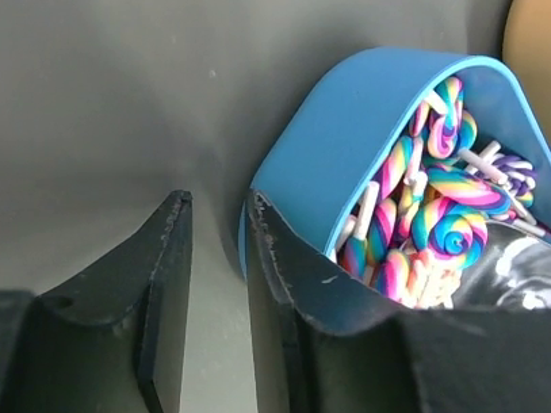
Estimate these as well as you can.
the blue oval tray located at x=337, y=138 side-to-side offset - Right by 0.03 m
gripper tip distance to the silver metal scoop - 0.13 m
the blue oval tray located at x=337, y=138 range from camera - 0.15 m
